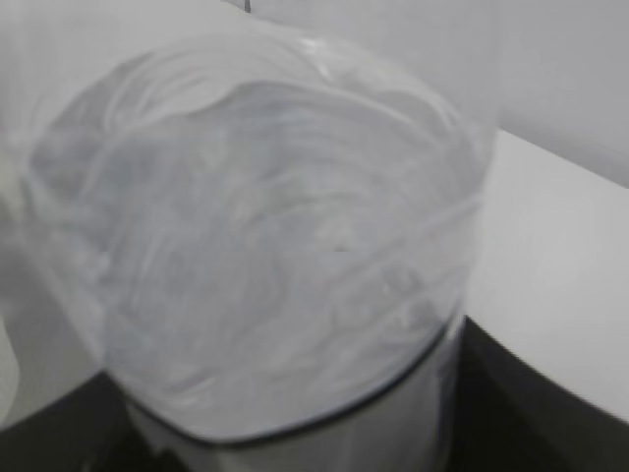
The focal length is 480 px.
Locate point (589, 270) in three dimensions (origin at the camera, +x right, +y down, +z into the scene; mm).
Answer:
(151, 29, 270)

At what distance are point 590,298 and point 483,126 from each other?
0.503ft

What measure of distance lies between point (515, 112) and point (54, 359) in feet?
1.15

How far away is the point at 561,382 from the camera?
8.68 inches

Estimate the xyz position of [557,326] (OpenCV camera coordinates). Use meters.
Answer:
(0.120, 0.054, 0.242)

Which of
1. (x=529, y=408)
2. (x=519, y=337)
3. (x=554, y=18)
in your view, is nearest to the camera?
(x=529, y=408)

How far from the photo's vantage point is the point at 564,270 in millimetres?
269

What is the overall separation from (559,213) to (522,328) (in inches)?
3.90

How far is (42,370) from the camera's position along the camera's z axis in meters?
0.21

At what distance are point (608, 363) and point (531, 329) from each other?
36 mm

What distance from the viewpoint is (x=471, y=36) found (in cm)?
36.9

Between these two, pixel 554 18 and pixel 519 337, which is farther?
pixel 554 18

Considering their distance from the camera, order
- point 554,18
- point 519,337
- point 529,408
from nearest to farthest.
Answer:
point 529,408 < point 519,337 < point 554,18

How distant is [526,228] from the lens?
0.29 meters

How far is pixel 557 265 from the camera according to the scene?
27.2cm

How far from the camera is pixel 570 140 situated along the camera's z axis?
36.6 centimetres

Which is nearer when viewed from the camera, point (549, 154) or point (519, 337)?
point (519, 337)

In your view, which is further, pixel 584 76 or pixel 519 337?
pixel 584 76

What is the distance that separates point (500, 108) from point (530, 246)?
14.9cm

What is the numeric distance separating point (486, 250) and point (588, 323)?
6.1cm

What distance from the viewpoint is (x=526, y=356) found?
9.01 inches

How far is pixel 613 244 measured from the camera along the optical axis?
11.27 inches

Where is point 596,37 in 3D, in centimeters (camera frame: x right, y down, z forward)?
(18.3, -11.8, 31.9)
